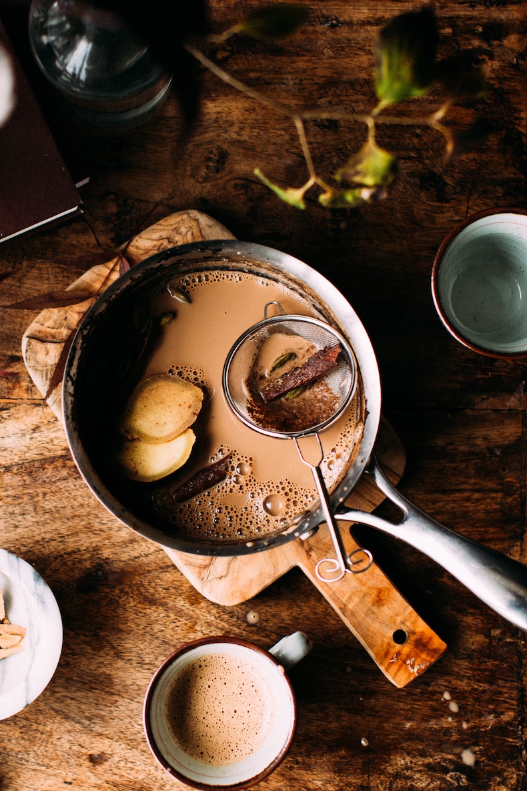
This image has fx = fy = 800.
I want to know how far the strainer metal handle near x=333, y=526 is from the camera. Answer: 418 millimetres.
What's the camera depth reading for the olive wood cutting board? Answer: 476 millimetres.
distance camera the point at x=499, y=671 Answer: 504 millimetres.
Measure the straight-line distance from the olive wood cutting board near x=267, y=565 to the sliced ginger piece near x=161, y=409. Answer: 112 millimetres.
What depth would a depth sensor at the camera report for the sliced ginger piece near x=161, y=409? Answer: 469 millimetres.
What's the distance from my viewpoint to the fine mesh strainer? Answer: 478 millimetres.
